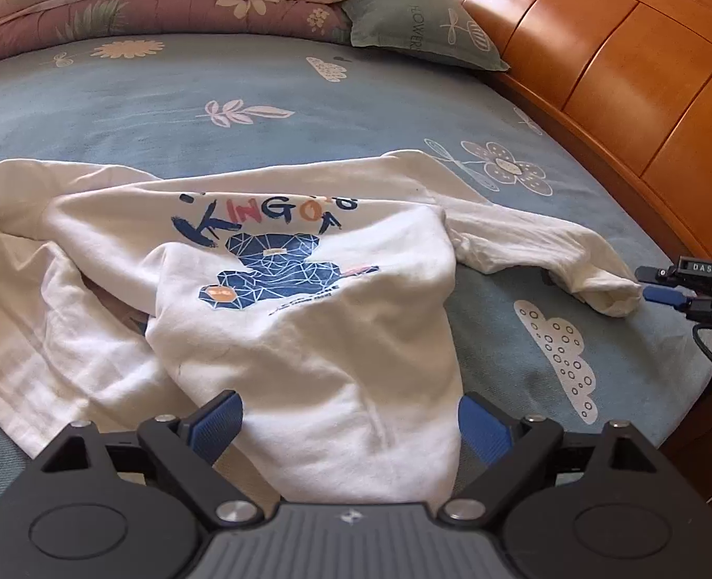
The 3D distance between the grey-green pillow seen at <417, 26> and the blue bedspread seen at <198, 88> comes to 56.3 cm.
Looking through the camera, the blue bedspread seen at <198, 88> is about 46.1 cm away.
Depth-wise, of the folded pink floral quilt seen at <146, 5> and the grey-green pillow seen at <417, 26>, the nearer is the folded pink floral quilt.
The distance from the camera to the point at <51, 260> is 19.9 cm.
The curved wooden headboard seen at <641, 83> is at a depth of 56.8 cm.
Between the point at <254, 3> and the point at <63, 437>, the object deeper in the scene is the point at <254, 3>.
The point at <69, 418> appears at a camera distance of 14.6 cm.
